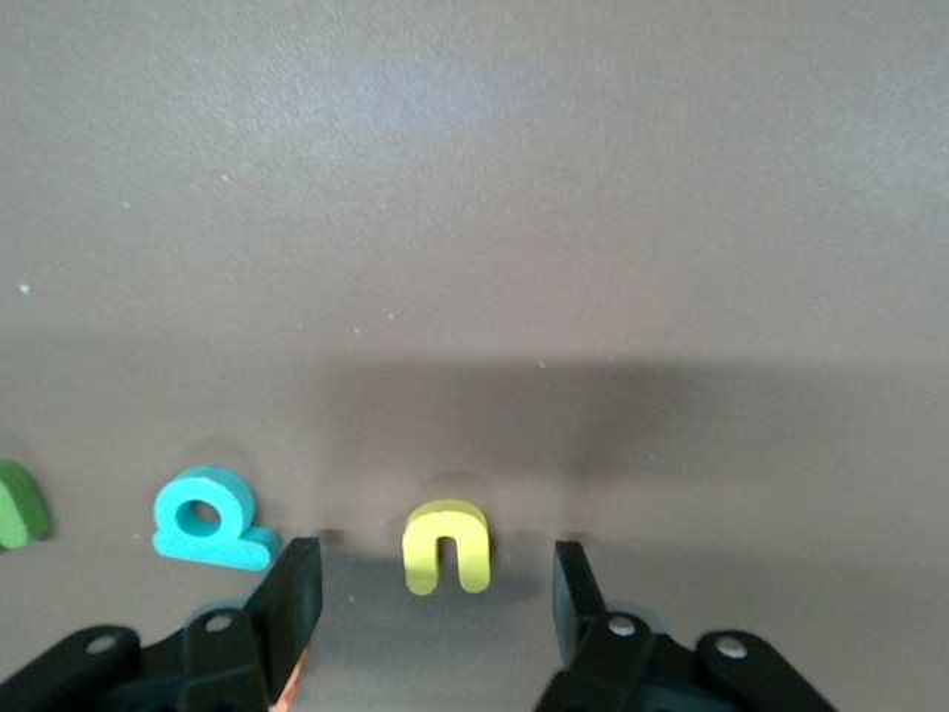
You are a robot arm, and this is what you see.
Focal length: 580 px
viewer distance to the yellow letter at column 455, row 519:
15 centimeters
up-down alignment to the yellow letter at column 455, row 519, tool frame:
up 2 centimeters
